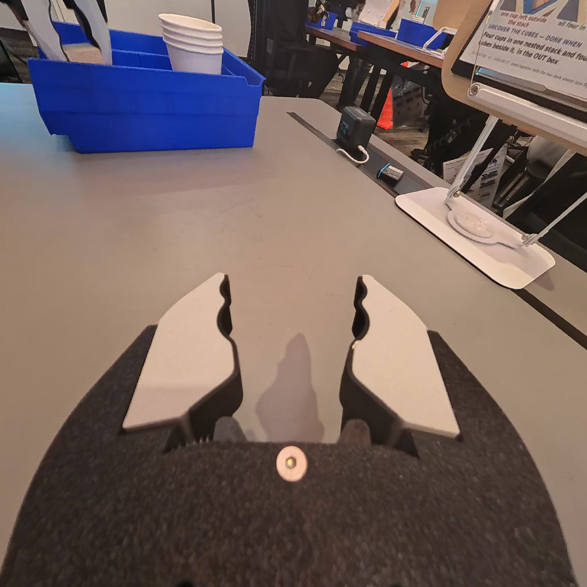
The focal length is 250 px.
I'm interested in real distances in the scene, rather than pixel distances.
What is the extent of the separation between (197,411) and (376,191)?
454mm

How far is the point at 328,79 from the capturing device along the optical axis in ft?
7.302

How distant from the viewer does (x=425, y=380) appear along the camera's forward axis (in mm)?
71

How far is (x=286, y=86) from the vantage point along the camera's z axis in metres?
2.127

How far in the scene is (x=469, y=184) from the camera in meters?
1.166

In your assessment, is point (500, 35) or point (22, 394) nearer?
point (22, 394)

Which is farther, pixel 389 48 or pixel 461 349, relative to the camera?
pixel 389 48

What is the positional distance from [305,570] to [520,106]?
0.426 metres

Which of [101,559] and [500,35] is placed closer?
[101,559]

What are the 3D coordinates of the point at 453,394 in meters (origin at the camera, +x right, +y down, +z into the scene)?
(0.044, 0.028, 0.067)

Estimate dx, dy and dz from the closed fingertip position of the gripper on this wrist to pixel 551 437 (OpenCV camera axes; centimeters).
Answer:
(21.7, 13.0, 6.4)

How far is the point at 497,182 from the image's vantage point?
4.446 ft

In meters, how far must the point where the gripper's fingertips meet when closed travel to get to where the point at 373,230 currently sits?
0.255

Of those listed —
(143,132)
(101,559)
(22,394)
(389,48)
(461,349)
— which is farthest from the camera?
(389,48)

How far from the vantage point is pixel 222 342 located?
0.082 m

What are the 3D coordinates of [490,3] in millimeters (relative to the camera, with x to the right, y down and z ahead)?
(228, -335, 285)

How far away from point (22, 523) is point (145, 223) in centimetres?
29.4

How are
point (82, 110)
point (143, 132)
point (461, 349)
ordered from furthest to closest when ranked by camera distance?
point (143, 132)
point (82, 110)
point (461, 349)

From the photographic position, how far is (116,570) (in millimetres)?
37

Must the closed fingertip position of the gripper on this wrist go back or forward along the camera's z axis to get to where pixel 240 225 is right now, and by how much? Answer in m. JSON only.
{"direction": "forward", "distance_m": 0.167}

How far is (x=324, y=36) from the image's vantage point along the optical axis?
1.933 metres

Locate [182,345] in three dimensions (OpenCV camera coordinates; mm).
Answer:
(-36, 17, 80)

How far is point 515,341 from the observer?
0.268 m

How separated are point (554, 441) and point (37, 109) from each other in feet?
2.587

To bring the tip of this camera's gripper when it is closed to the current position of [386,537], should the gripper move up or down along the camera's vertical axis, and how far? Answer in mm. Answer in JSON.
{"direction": "down", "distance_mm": 49}

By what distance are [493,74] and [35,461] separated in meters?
0.551

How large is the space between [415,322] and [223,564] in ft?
0.279
